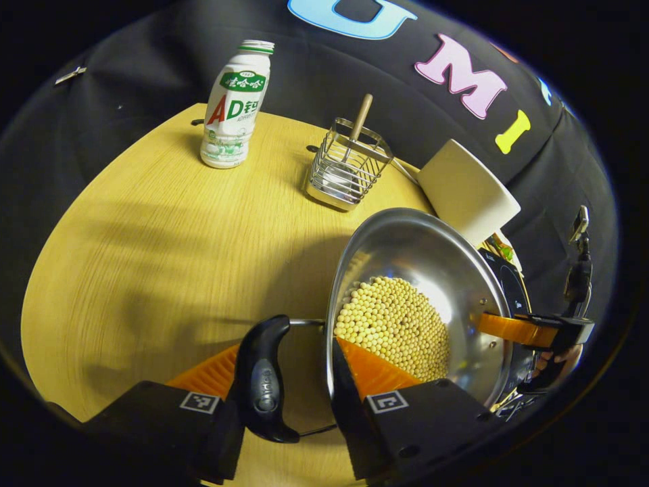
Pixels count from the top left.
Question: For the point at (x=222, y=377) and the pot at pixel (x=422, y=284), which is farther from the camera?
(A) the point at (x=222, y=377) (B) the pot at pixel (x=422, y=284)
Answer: (B)

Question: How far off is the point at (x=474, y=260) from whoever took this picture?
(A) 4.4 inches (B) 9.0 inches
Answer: (B)

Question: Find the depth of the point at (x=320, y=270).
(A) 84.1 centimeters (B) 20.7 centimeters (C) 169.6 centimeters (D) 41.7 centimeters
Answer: (B)

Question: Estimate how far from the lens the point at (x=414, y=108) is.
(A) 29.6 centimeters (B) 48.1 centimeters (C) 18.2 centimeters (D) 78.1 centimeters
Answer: (B)

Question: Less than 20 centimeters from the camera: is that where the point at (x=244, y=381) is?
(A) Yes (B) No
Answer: (A)

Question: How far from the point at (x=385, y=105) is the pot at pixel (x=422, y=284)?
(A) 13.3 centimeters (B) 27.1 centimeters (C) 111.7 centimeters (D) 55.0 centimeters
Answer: (D)

